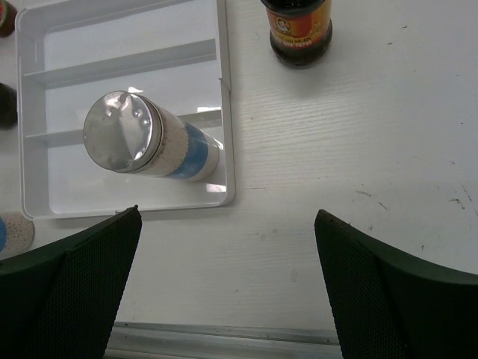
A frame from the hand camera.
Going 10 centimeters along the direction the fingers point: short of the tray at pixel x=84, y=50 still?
Yes.
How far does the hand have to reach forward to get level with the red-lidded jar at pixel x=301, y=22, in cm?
Around 18.0 centimeters.
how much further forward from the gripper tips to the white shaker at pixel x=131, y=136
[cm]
Around 6.9 centimeters.
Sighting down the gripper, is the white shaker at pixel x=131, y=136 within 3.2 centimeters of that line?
No.
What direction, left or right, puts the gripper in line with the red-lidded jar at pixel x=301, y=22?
Right.
